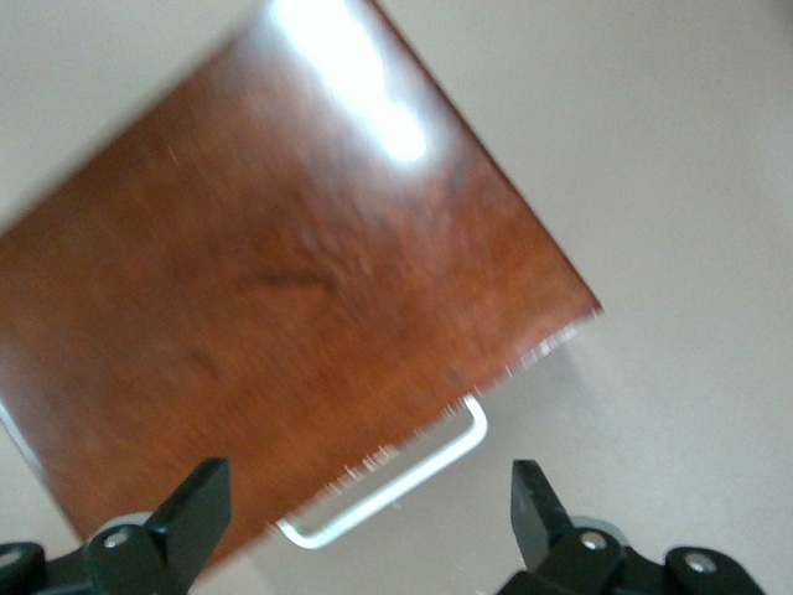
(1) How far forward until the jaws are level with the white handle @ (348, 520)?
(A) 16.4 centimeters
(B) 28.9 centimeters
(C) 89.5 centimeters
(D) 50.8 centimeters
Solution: A
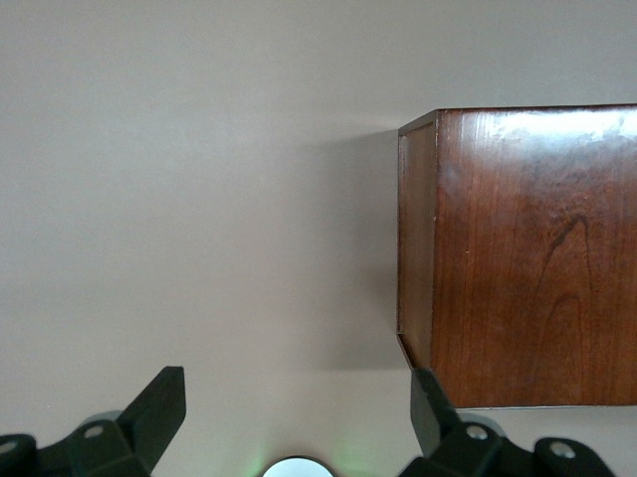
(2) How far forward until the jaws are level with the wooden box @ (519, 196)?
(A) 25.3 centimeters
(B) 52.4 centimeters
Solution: A
